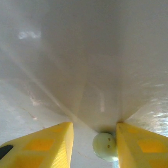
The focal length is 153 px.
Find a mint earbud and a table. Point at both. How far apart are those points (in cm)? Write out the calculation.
Mint earbud: pixel (105, 146), depth ≈ 8.7 cm
Table: pixel (93, 40), depth ≈ 5.0 cm
Offset across the image ≈ 5.3 cm
Depth offset = 8.7 - 5.0 = 3.7 cm
Distance = √(offset across the image² + depth offset²) = √(5.3² + 3.7²) = 6.5 cm
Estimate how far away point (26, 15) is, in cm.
4.6
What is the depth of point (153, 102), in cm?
7.2
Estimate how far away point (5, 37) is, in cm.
5.2
